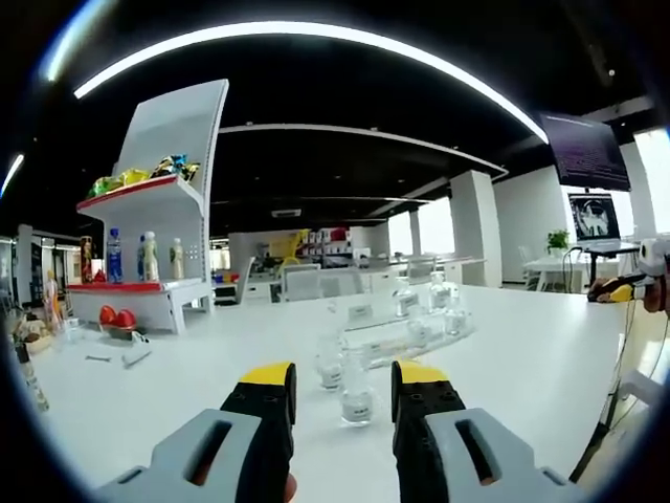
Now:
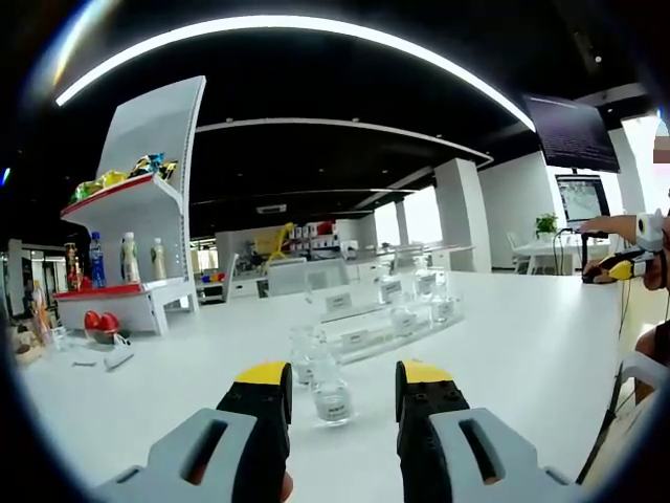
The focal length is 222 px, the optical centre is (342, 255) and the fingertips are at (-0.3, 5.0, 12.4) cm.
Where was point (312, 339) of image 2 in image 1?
[337, 346]
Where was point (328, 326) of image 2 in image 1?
[350, 334]
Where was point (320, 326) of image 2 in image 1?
[344, 334]
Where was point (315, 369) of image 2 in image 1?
[344, 375]
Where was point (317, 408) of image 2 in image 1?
[344, 409]
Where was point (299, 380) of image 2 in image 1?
[323, 384]
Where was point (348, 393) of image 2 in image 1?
[371, 397]
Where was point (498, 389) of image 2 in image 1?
[507, 400]
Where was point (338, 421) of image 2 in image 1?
[361, 422]
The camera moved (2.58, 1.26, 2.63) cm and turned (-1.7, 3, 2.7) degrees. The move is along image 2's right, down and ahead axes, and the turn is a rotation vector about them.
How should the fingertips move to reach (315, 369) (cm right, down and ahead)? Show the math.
Same point in image 1: (344, 375)
Lens distortion: too large to triangulate
Estimated depth ≈ 20.4 cm
Right of the camera ≈ -2.7 cm
Down from the camera ≈ 11.6 cm
Offset = (right, down, depth) - fingertips = (-2.7, 11.6, 20.4) - (-0.3, 5.0, 12.4) = (-2.4, 6.6, 8.0) cm
Would the fingertips close on that exact spot? no
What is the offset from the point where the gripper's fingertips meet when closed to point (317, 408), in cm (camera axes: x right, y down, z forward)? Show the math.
Same point in image 1: (344, 409)
Lens distortion: too large to triangulate
Estimated depth ≈ 19.5 cm
Right of the camera ≈ -2.6 cm
Down from the camera ≈ 16.2 cm
Offset = (right, down, depth) - fingertips = (-2.6, 16.2, 19.5) - (-0.3, 5.0, 12.4) = (-2.3, 11.2, 7.1) cm
Would the fingertips close on that exact spot? no
